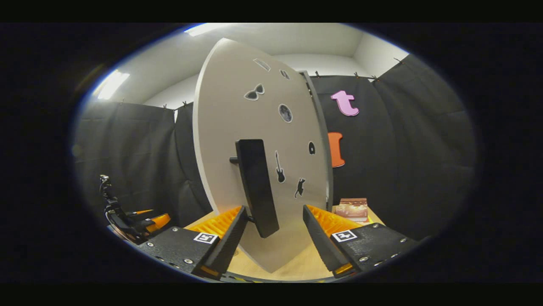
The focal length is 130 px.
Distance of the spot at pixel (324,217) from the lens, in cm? 10.9 centimeters
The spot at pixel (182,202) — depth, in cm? 98.4 centimeters
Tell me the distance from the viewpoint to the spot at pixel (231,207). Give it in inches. 5.5 inches
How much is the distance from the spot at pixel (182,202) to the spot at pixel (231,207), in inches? 49.5 inches
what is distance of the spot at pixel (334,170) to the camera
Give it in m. 0.745 meters
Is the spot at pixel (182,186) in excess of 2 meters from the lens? no
